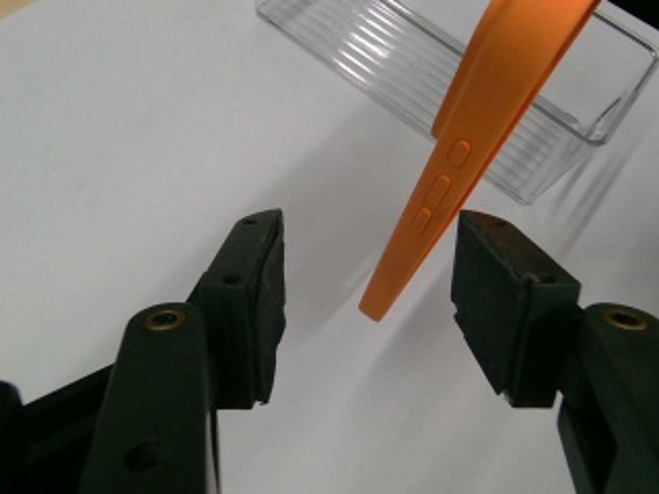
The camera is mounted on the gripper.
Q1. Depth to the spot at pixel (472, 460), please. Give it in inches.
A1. Approx. 9.3 inches

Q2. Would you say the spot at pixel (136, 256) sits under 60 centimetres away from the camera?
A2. Yes

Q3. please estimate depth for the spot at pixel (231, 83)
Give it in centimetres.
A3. Approx. 31.7 centimetres

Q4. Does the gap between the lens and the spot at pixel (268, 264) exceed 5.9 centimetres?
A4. Yes

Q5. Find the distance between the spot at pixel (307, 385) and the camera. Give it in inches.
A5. Approx. 9.6 inches

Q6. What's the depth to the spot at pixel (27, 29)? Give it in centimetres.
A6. Approx. 31.8 centimetres

